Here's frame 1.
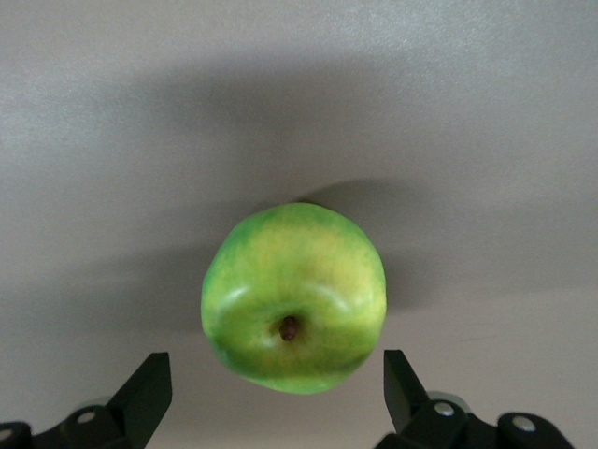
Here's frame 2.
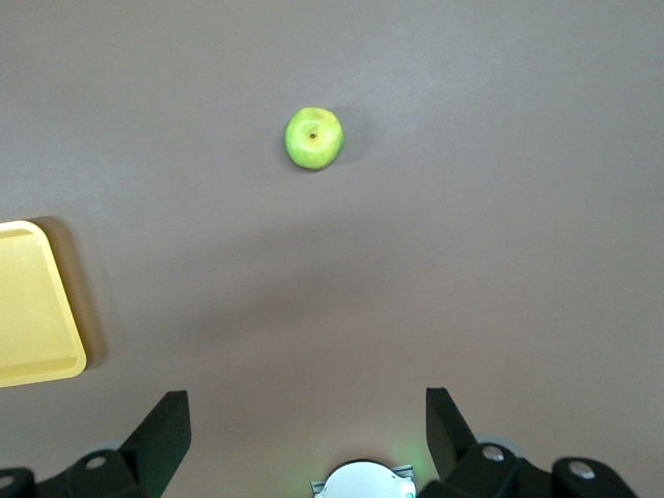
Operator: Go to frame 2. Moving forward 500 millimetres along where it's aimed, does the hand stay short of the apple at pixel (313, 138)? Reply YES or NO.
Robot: NO
